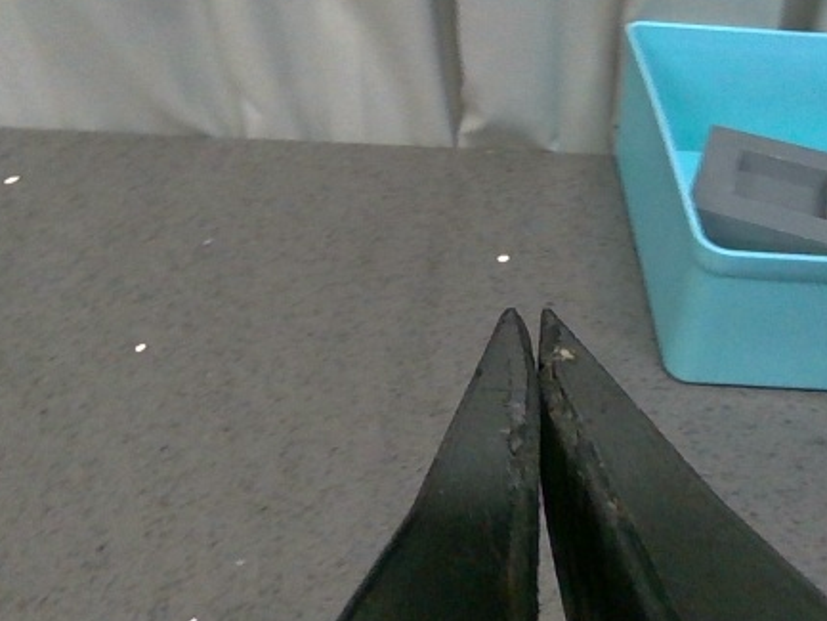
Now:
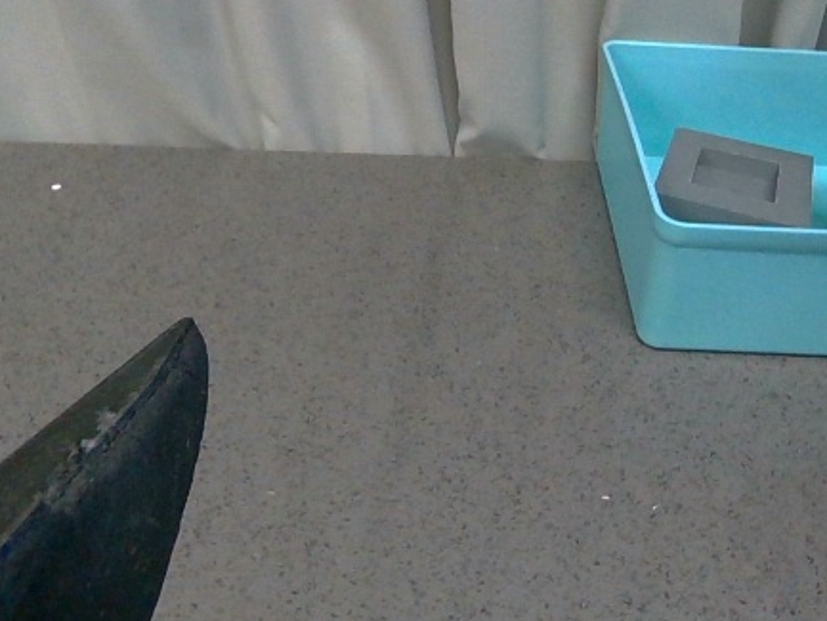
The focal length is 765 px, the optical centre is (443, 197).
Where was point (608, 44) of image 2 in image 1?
[633, 26]
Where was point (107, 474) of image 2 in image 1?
on the gripper
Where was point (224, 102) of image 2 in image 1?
[200, 85]
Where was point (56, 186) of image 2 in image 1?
[11, 179]
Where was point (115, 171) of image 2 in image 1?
[79, 161]
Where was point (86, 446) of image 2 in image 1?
on the gripper
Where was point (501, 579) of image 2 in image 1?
out of view
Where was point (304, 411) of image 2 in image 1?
[282, 458]
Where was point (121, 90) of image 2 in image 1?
[84, 71]
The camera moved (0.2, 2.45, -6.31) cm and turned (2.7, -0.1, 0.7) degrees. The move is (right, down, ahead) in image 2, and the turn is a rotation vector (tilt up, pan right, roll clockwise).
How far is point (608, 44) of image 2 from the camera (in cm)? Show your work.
In image 1: (633, 26)
Lens distortion: small
Corrected for the turn = (633, 26) rotated by (-2.7, 0.1, -0.7) degrees = (631, 61)
Disparity in x = 631 - 608 = 23 px
Pixels from centre = 631 - 443 = 188 px
Depth = (focal length * move right - pixels from centre * move ahead) / disparity = (765 * 0.2 - 188 * (-6.31)) / 23 = (153 - (-1186.28)) / 23 = 1339.28 / 23 = 58.2 cm
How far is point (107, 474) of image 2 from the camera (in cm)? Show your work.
In image 1: it moves with the camera, so can't triangulate
Depth by eye ~ 7.4 cm
